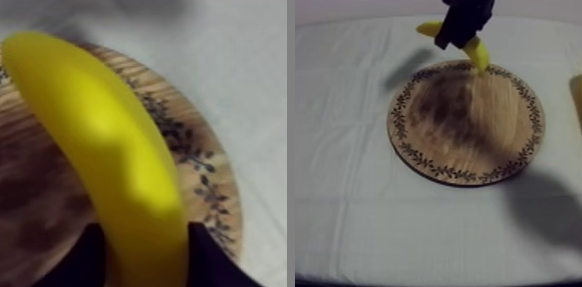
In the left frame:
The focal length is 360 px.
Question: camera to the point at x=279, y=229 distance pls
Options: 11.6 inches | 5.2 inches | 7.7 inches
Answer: 11.6 inches

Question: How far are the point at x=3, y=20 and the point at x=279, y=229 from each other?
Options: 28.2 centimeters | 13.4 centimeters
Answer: 28.2 centimeters

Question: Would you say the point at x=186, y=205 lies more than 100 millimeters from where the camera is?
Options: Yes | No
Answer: Yes

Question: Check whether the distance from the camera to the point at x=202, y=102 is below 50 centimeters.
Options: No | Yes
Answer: Yes

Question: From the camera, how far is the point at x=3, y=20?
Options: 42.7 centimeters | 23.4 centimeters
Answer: 23.4 centimeters

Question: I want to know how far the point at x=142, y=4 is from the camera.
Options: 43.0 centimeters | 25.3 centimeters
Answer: 25.3 centimeters

